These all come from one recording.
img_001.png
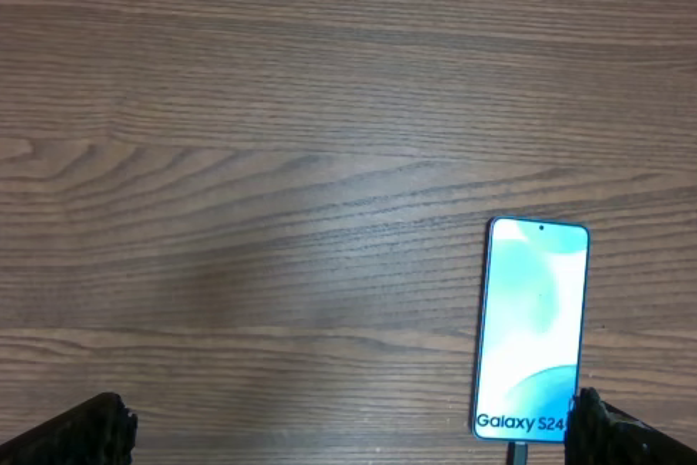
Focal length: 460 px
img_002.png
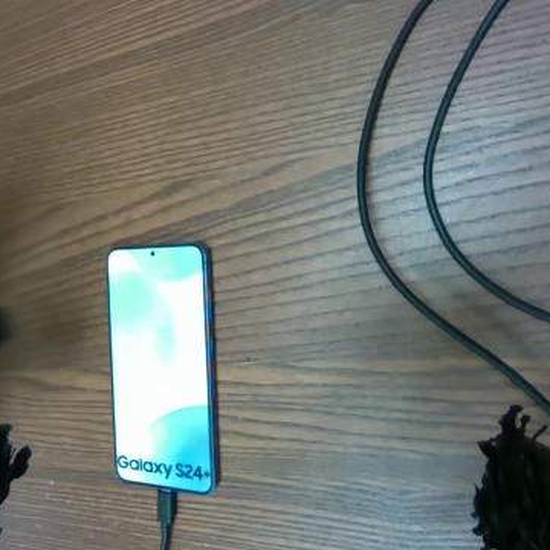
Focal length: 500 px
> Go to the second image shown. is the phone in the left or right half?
left
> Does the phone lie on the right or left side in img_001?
right
